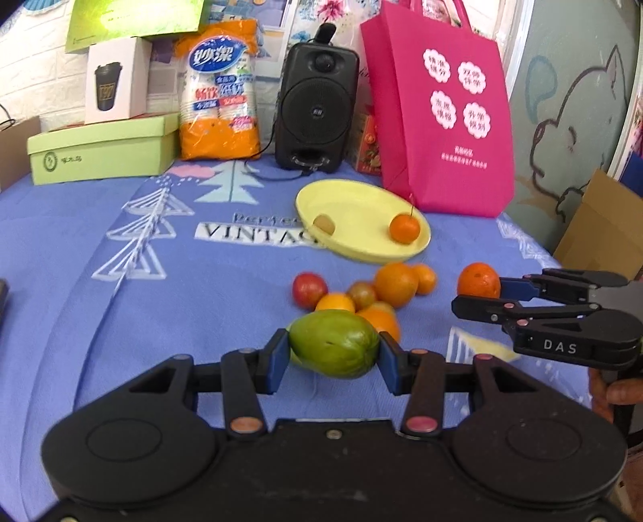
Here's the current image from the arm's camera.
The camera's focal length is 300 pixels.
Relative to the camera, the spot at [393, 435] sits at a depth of 5.6 cm.
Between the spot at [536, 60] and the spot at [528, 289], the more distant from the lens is the spot at [536, 60].
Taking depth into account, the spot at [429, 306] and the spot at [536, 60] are 83.8 cm apart.
